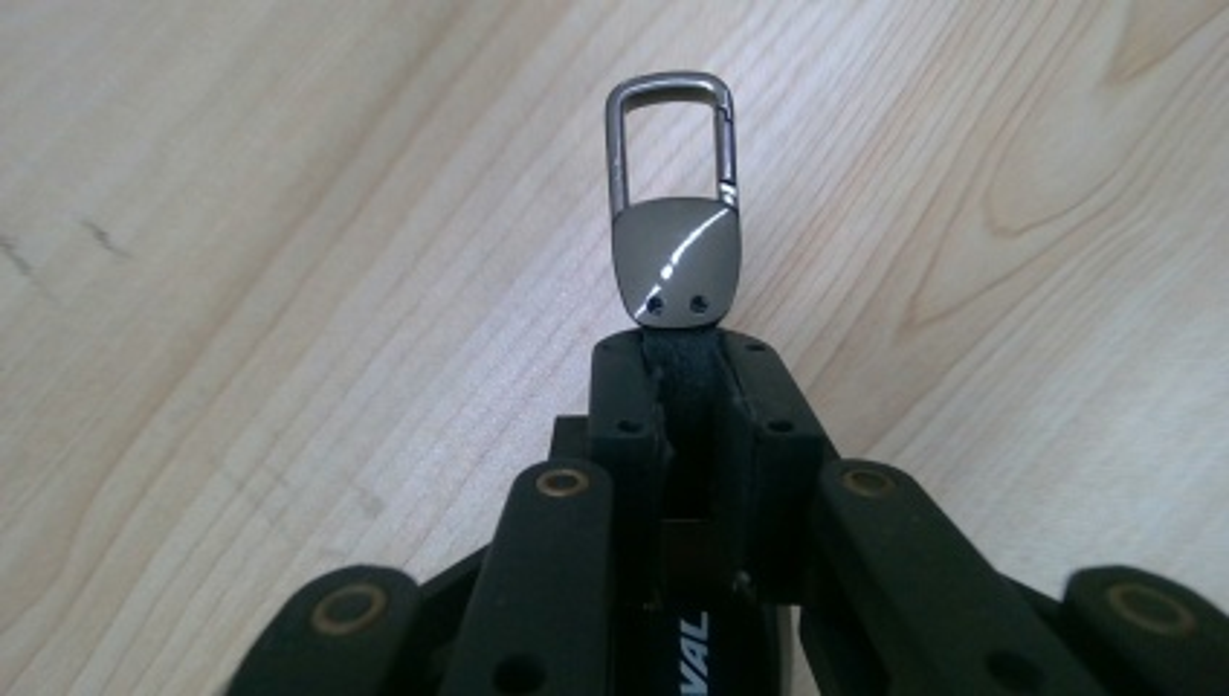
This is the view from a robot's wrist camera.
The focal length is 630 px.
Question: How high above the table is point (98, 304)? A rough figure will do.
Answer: 0 cm.

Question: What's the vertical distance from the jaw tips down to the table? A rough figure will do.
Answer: 3 cm.

